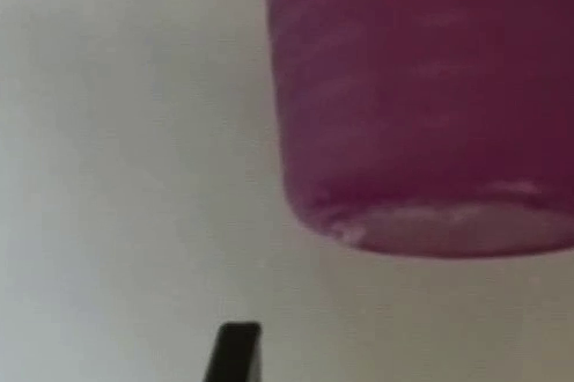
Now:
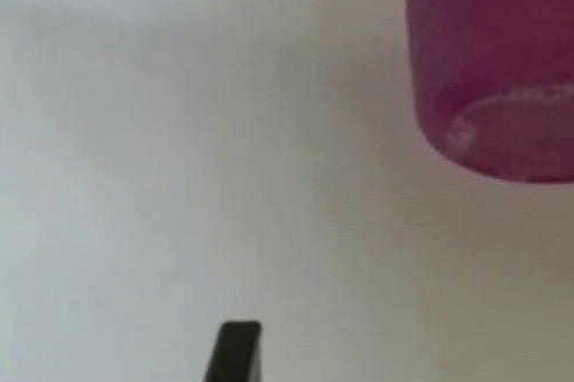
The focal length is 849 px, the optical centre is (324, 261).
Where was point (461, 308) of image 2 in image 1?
[394, 345]
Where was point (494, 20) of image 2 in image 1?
[372, 112]
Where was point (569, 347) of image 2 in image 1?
[520, 378]
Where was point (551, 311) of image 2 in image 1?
[498, 339]
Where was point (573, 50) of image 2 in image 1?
[475, 161]
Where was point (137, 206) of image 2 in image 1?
[2, 261]
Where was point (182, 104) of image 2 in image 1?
[44, 131]
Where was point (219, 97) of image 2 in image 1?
[88, 118]
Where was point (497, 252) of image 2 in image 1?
[433, 277]
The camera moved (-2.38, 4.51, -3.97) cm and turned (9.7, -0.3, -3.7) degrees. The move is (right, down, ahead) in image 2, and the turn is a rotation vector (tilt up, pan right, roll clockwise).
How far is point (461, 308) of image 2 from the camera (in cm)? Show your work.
Same point in image 1: (394, 345)
Lens distortion: small
Corrected for the turn = (394, 345) rotated by (-9.7, 0.3, 3.7) degrees = (390, 499)
Shift in y = 499 - 308 = 191 px
Pixels from centre = 499 - 261 = 238 px
Depth = (focal length * move down - pixels from centre * move ahead) / shift = (849 * 4.51 - 238 * (-3.97)) / 191 = (3828.99 - (-944.86)) / 191 = 4773.85 / 191 = 25.0 cm
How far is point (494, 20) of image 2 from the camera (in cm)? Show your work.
Same point in image 1: (372, 112)
Lens distortion: small
Corrected for the turn = (372, 112) rotated by (-9.7, 0.3, 3.7) degrees = (381, 261)
Shift in y = 261 - 20 = 241 px
Pixels from centre = 261 - 261 = 0 px
Depth = (focal length * move down - pixels from centre * move ahead) / shift = (849 * 4.51 - 0 * (-3.97)) / 241 = (3828.99 - 0) / 241 = 3828.99 / 241 = 15.9 cm
